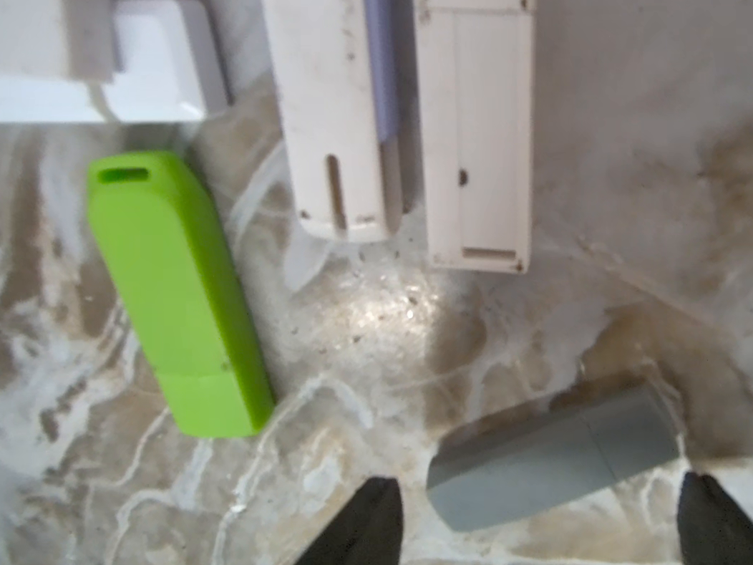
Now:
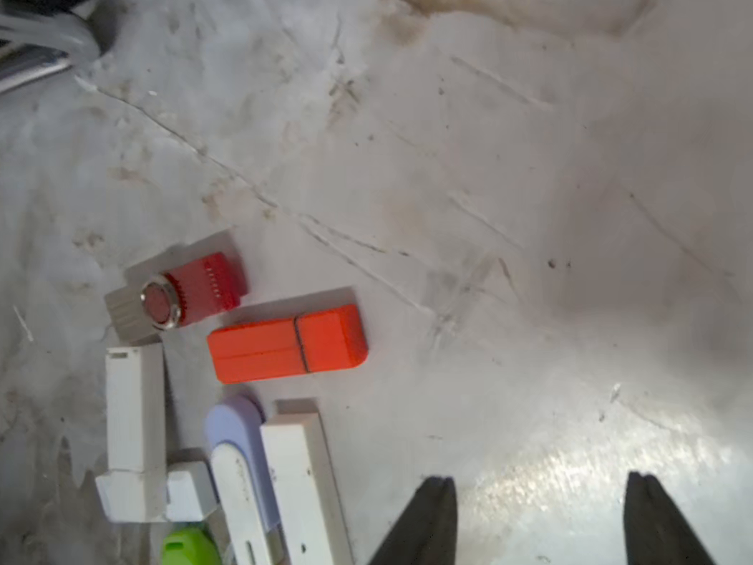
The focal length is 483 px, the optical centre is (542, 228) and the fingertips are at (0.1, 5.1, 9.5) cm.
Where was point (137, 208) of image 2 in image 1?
out of view
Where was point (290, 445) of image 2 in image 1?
out of view
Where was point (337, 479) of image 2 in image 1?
[561, 45]
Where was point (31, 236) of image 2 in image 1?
out of view
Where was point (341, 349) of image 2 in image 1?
out of view
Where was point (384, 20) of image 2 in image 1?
out of view
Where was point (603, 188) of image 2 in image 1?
out of view
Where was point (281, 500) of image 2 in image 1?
[429, 71]
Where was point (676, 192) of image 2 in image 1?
out of view
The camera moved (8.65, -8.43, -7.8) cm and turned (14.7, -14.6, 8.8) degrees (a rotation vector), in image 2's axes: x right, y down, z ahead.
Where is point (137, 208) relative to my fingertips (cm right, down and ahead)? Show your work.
In image 1: out of view, so can't triangulate
Depth by eye ≈ 16.7 cm
Right of the camera = (x - centre x) × depth / focal length = (137 - 542) × 16.7 / 483 = -14.0 cm
Down from the camera = (y - centre y) × depth / focal length = (208 - 228) × 16.7 / 483 = -0.7 cm
Offset = (right, down, depth) - fingertips = (-14.0, -0.7, 16.7) - (0.1, 5.1, 9.5) = (-14.1, -5.8, 7.2) cm
If I closed now, would that point be between the fingertips? no
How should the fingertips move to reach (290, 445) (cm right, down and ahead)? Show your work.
In image 1: out of view, so can't triangulate
Depth by eye ≈ 15.3 cm
Right of the camera ≈ -8.0 cm
Down from the camera ≈ 6.4 cm
Offset = (right, down, depth) - fingertips = (-8.0, 6.4, 15.3) - (0.1, 5.1, 9.5) = (-8.1, 1.3, 5.8) cm
If I closed now, would that point be between the fingertips? no
